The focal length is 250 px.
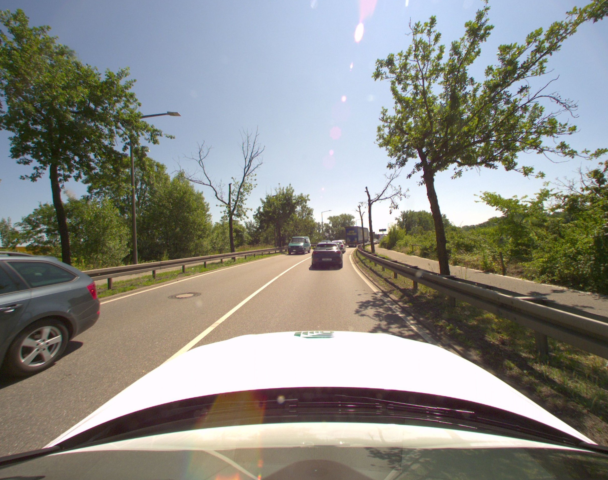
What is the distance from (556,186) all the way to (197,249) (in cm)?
2341

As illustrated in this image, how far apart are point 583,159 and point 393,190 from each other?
1246 centimetres

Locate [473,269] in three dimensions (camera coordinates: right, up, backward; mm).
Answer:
(6745, -1175, -9600)

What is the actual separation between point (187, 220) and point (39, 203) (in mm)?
11304

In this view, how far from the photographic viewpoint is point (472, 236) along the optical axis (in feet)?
43.7

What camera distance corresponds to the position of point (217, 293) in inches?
286

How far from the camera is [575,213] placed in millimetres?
6253

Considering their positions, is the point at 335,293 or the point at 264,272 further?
the point at 264,272

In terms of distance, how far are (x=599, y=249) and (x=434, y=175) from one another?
4.05 metres

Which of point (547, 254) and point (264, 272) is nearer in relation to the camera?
point (547, 254)

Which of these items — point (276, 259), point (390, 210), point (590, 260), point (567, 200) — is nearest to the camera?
point (590, 260)

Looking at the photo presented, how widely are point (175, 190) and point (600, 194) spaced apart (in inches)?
887

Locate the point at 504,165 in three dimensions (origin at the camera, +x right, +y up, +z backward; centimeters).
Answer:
(622, 229, -746)

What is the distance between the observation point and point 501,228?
984 centimetres

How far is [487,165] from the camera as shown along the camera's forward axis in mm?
6901

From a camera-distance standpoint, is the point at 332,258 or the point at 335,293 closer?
the point at 335,293

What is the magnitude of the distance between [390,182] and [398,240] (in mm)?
9698

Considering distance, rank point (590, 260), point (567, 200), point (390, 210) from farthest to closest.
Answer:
1. point (390, 210)
2. point (567, 200)
3. point (590, 260)

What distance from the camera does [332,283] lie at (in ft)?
28.7

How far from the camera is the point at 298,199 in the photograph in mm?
31203

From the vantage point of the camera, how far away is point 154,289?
815 cm

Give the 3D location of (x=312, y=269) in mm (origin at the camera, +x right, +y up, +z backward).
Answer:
(448, -1554, -12814)

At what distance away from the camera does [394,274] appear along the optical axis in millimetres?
8938
